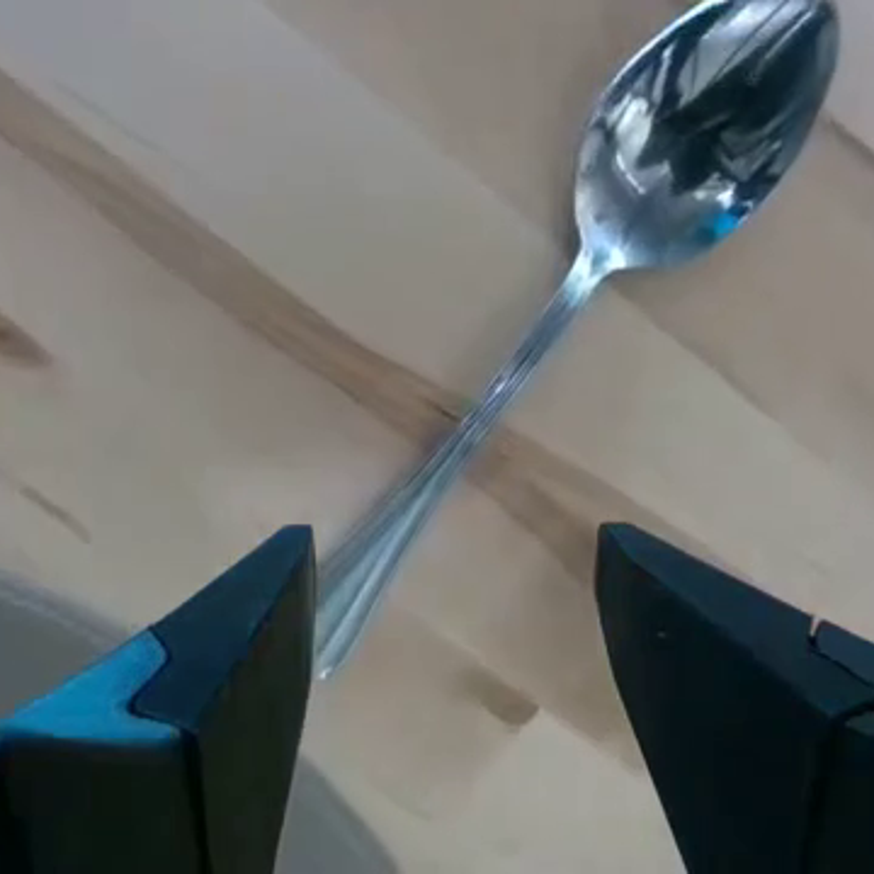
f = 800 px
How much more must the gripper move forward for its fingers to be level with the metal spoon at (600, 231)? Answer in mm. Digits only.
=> 75
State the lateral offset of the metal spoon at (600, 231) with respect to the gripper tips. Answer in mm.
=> right: 31
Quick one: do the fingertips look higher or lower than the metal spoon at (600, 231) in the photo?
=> lower
